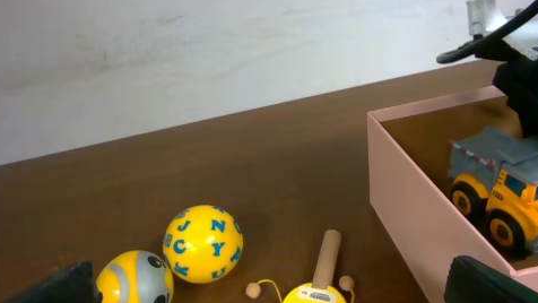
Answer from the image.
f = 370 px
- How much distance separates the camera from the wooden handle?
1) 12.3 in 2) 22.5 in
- 1
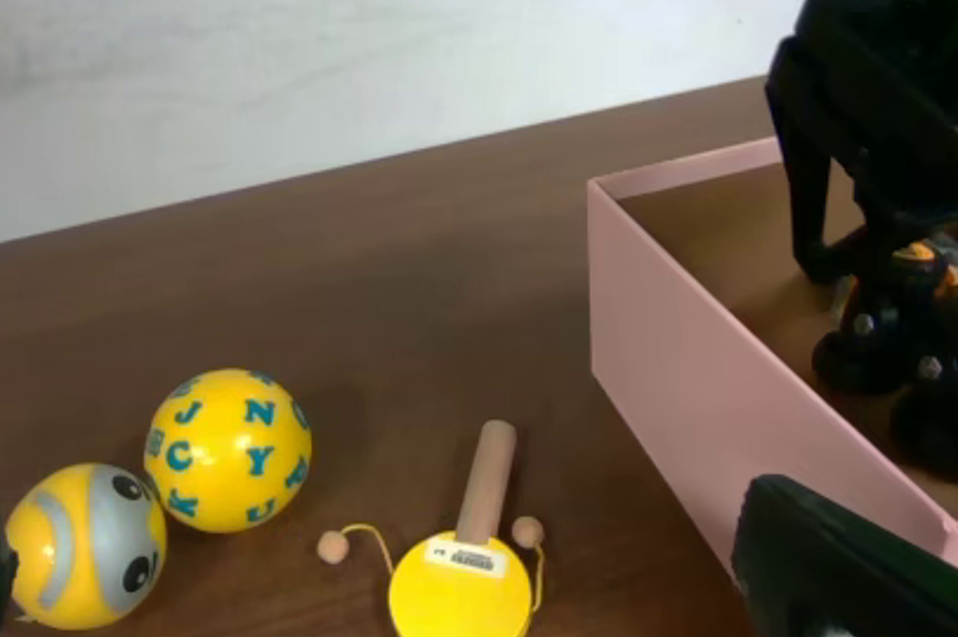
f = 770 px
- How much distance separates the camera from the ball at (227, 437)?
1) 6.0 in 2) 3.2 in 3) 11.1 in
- 3
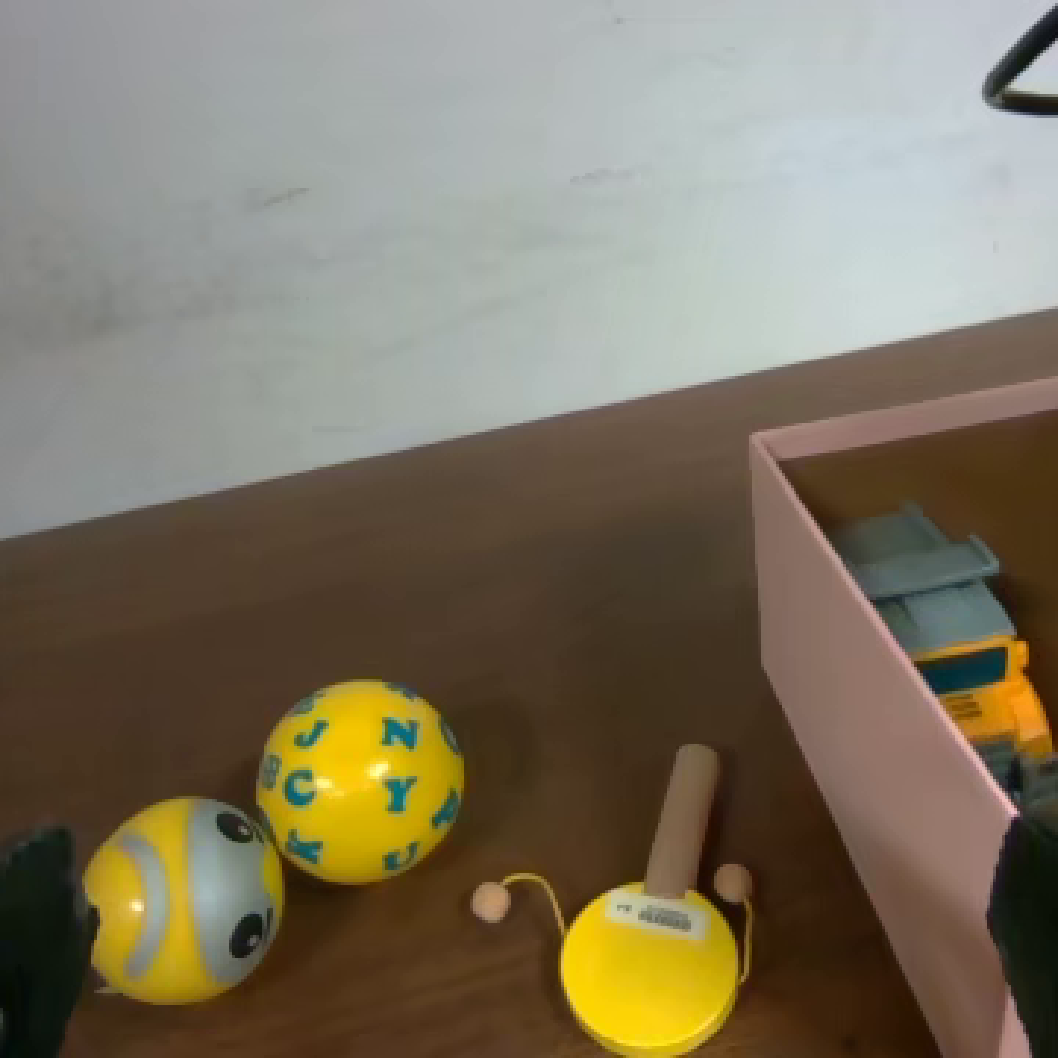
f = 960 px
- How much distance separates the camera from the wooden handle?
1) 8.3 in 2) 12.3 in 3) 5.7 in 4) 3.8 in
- 2
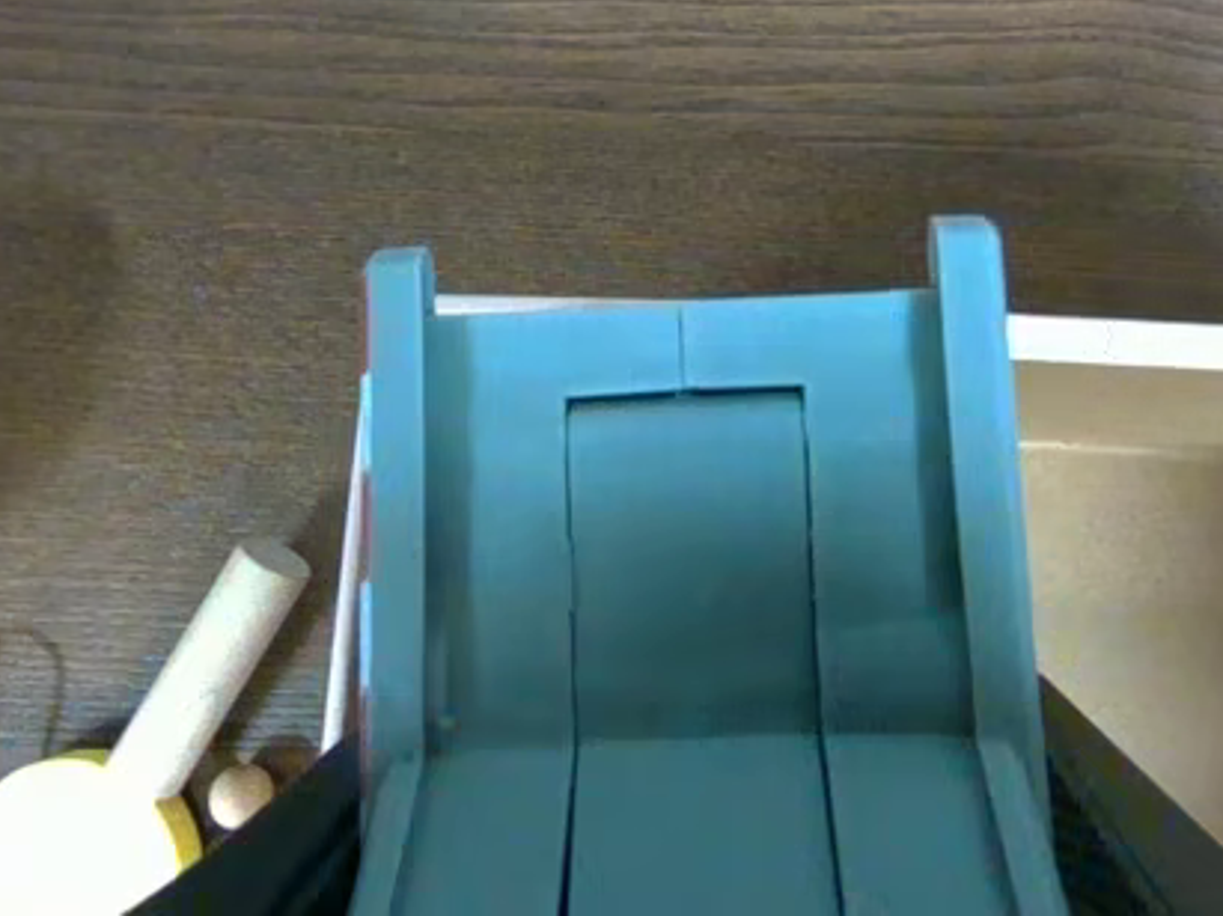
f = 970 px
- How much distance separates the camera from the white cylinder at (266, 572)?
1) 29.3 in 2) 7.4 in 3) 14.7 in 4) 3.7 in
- 2
